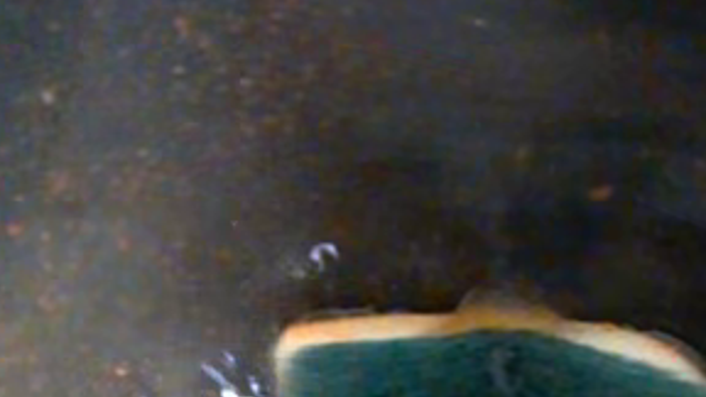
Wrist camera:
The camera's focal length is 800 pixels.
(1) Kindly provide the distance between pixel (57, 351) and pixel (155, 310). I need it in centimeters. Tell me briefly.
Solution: distance from pixel (57, 351) to pixel (155, 310) is roughly 1.5 cm
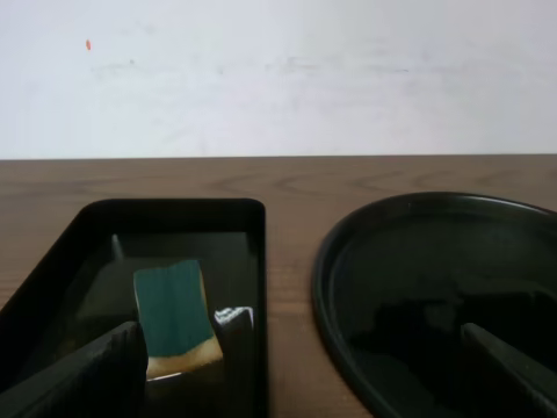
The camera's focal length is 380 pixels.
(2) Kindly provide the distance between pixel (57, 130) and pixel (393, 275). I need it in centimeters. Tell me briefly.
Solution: distance from pixel (57, 130) to pixel (393, 275) is roughly 53.0 cm
